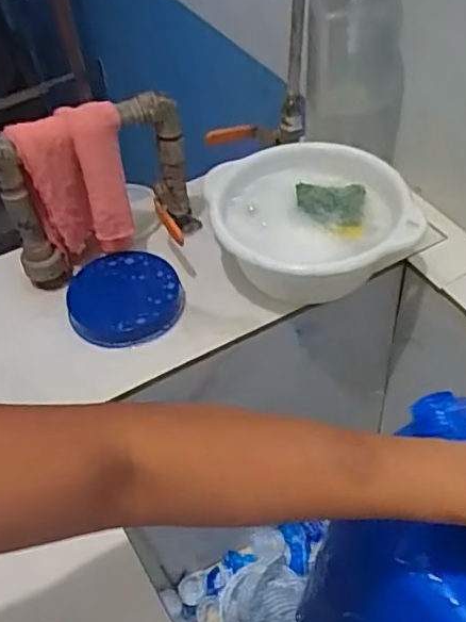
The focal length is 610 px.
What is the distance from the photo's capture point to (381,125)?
0.74 metres

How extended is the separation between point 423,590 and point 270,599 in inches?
17.45

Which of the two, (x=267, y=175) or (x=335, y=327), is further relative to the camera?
(x=335, y=327)

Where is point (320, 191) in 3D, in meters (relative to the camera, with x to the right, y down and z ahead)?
(0.097, -0.127, 0.699)

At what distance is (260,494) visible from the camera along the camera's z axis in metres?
0.33

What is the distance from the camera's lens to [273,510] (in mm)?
336

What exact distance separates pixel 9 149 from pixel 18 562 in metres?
0.36

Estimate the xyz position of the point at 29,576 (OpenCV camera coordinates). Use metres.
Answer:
(-0.163, 0.211, 0.465)

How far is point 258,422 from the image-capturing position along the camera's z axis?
0.35 meters

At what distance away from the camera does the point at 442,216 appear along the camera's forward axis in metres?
0.74

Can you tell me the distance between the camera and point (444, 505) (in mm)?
338

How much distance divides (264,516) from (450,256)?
466 millimetres

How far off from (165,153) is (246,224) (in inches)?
4.37

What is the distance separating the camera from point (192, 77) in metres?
1.39

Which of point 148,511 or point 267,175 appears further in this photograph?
point 267,175

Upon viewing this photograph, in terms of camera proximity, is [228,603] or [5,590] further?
[228,603]

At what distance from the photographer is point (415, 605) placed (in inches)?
17.03

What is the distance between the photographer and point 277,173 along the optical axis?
0.71 metres

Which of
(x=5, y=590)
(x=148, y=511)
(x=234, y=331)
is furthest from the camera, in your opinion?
(x=234, y=331)

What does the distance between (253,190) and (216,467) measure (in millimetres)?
442

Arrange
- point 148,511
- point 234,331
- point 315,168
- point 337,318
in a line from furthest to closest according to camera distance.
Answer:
point 337,318, point 315,168, point 234,331, point 148,511

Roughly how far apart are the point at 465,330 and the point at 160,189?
1.200 feet

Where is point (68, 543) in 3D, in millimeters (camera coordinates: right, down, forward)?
(-133, 187, 475)
